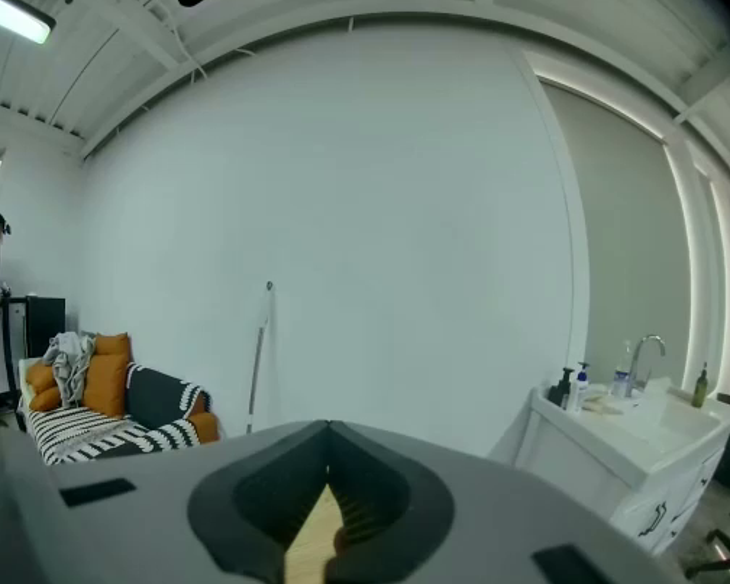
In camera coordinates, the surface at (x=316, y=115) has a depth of 804 mm.
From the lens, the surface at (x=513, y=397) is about 649 mm away.
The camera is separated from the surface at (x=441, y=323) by 698 mm.
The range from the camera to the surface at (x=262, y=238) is 788 mm.
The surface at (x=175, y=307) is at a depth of 817 mm.
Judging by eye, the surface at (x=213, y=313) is 790 mm from the camera.
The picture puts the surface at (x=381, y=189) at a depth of 752 mm.
